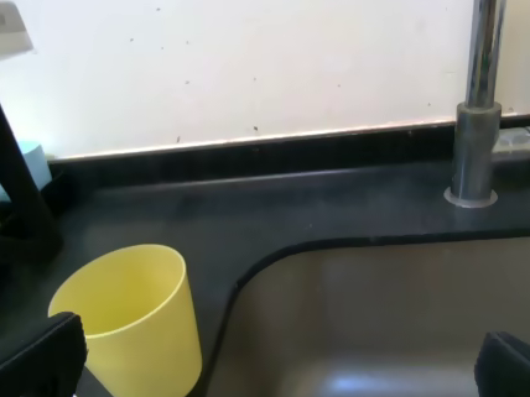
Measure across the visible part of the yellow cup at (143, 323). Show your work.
Real span ≈ 10.2 cm
Edge pixels: (96, 258), (190, 389)
Apparent span = √((190 - 96)² + (389 - 258)²) = 161 px
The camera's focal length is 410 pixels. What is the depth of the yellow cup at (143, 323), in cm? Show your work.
Distance = focal length · real span / apparent span = 410 · 10.2 / 161 = 26.0 cm
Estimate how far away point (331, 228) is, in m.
0.40
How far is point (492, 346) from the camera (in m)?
0.09
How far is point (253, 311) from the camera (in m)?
0.36
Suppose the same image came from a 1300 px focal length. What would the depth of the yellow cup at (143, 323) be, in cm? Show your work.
Distance = focal length · real span / apparent span = 1300 · 10.2 / 161 = 82.4 cm
